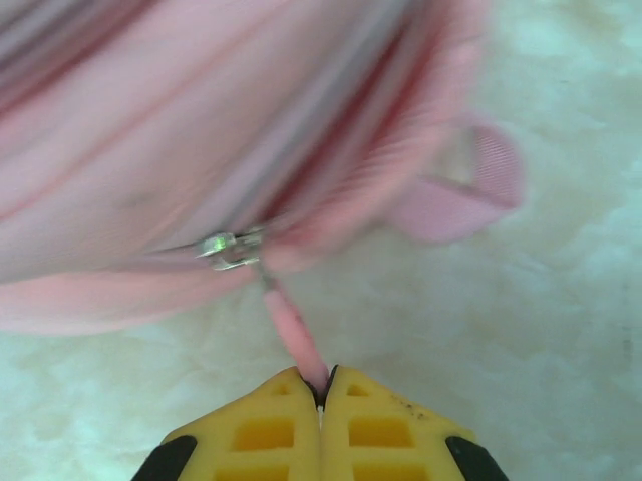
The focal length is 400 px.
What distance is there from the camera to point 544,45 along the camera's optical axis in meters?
0.190

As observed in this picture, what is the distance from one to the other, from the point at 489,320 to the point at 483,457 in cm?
10.6

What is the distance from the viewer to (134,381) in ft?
0.462

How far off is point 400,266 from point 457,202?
0.120 feet

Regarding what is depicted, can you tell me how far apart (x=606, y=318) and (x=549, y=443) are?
0.182ft

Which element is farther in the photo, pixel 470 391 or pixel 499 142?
pixel 499 142

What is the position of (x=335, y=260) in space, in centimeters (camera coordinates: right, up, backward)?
(0.6, -0.6, -15.7)

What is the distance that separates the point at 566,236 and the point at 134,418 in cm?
18.4

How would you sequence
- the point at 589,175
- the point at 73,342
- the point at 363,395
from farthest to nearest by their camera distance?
the point at 589,175 > the point at 73,342 > the point at 363,395

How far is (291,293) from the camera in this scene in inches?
6.00

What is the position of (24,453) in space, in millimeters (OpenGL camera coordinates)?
(-101, -71, -133)

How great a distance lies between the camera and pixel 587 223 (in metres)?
0.168

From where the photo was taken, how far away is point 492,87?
0.182 m

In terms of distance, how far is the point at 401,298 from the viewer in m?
0.155

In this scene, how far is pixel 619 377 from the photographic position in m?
0.152

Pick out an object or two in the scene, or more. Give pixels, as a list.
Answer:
- small metal slider [229, 248]
- bag [150, 149]

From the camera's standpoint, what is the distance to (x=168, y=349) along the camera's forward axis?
0.473 feet

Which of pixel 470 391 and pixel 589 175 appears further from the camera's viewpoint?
pixel 589 175
